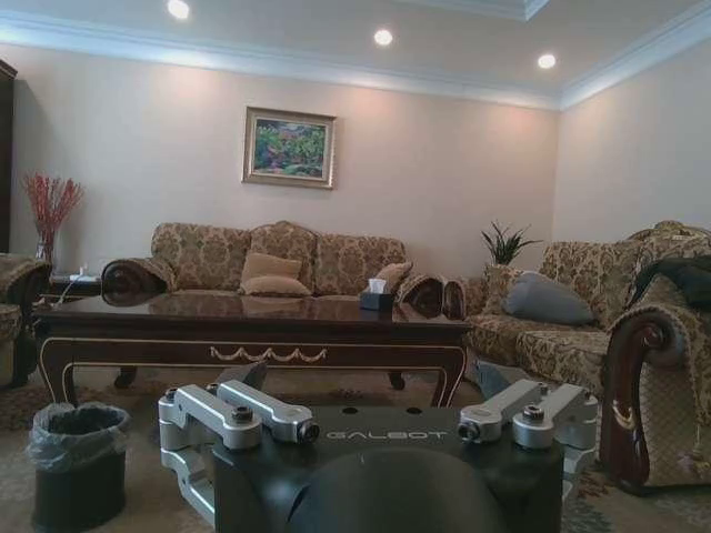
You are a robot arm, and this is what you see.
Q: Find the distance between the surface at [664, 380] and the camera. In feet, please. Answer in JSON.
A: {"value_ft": 4.6}
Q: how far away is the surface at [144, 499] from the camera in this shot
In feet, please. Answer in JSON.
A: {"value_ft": 4.3}
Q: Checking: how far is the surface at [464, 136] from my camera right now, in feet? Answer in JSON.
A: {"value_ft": 13.5}
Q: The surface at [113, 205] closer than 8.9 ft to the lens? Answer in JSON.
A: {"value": false}
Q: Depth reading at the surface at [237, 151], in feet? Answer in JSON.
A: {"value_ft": 12.3}
